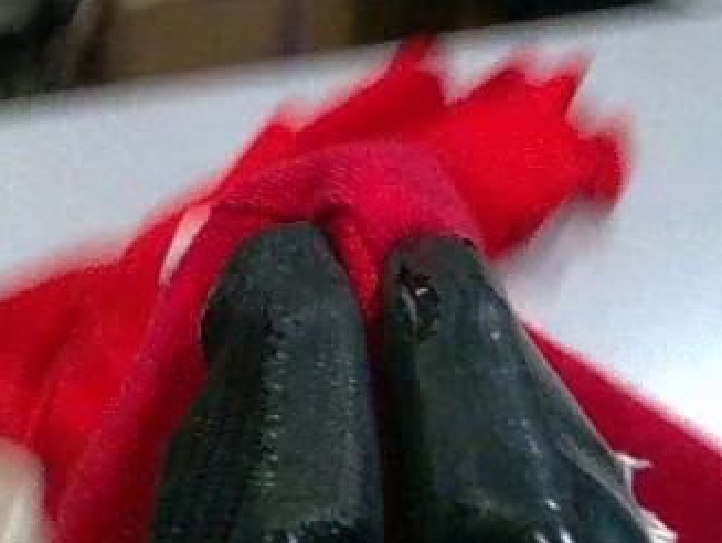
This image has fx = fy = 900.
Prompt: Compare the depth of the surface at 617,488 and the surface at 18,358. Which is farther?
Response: surface at 18,358

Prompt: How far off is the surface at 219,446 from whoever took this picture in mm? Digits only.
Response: 62

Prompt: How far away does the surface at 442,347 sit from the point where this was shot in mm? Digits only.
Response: 71

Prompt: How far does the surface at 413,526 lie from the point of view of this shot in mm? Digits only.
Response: 64

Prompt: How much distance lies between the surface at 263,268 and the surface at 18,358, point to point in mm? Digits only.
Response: 255

